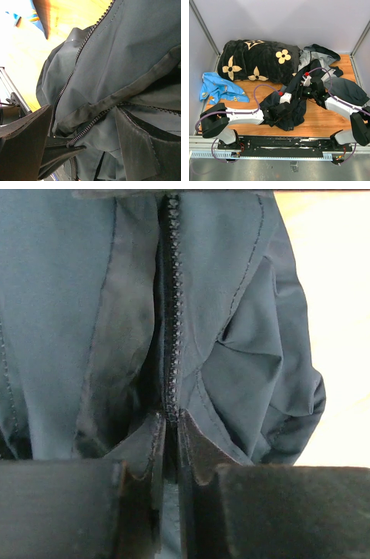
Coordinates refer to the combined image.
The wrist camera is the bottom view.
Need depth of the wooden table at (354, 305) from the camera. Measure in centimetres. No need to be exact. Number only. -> 23
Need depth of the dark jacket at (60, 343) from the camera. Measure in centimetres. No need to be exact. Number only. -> 11
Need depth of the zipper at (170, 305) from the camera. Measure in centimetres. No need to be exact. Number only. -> 12
